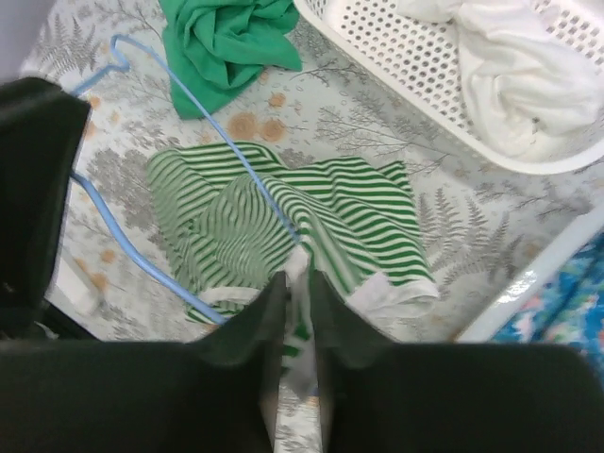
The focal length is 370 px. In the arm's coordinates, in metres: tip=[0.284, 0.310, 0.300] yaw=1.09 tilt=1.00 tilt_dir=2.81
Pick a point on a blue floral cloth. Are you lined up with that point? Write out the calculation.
Blue floral cloth: pixel (564, 313)
Going straight down, the gripper lands at: (356, 274)
Offset right in the image: about 0.182 m
Offset up in the image: about -0.033 m
Image right, in the arm's axes = (cos(yaw), sin(yaw)) = (cos(1.09), sin(1.09)) = (0.462, 0.887)
Image up, in the arm's axes = (-sin(yaw), cos(yaw)) = (-0.887, 0.462)
Move = offset right * image right + offset up * image up = 0.182 * (0.462, 0.887) + (-0.033) * (-0.887, 0.462) = (0.113, 0.146) m
New position = tip + move = (0.284, 0.310) + (0.113, 0.146) = (0.397, 0.456) m
Length of the move = sqrt(0.113^2 + 0.146^2) = 0.185 m
Lined up (within 0.02 m)? 0.185 >= 0.02, so no
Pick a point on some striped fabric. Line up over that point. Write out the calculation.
Striped fabric: pixel (351, 209)
Going straight down, the gripper lands at: (356, 274)
Offset right in the image: about 0.001 m
Offset up in the image: about 0.063 m
Image right, in the arm's axes = (cos(yaw), sin(yaw)) = (cos(1.09), sin(1.09)) = (0.462, 0.887)
Image up, in the arm's axes = (-sin(yaw), cos(yaw)) = (-0.887, 0.462)
Move = offset right * image right + offset up * image up = 0.001 * (0.462, 0.887) + 0.063 * (-0.887, 0.462) = (-0.055, 0.030) m
New position = tip + move = (0.284, 0.310) + (-0.055, 0.030) = (0.229, 0.340) m
Length of the move = sqrt((-0.055)^2 + 0.030^2) = 0.063 m
Lined up before the move (within 0.02 m)? 0.063 >= 0.02, so no
